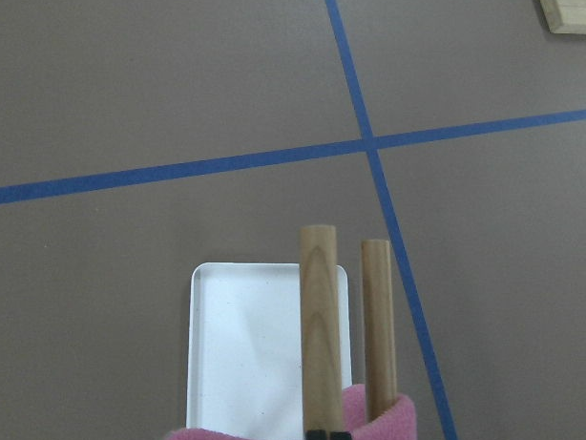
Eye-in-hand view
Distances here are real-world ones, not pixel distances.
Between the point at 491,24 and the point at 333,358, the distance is 0.389 metres.
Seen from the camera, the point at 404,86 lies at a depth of 0.367 metres.
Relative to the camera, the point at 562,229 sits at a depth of 0.391 metres.
